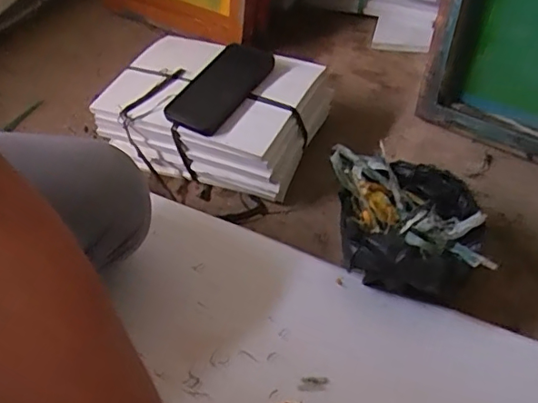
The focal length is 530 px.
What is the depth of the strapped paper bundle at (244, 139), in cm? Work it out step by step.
Endpoints: (105, 88), (313, 137)
Physical span ≈ 30.9 cm
Span in pixels = √((313 - 105)² + (137 - 88)²) = 214 px
Depth = focal length · physical span / span in pixels = 530 · 30.9 / 214 = 76.5 cm
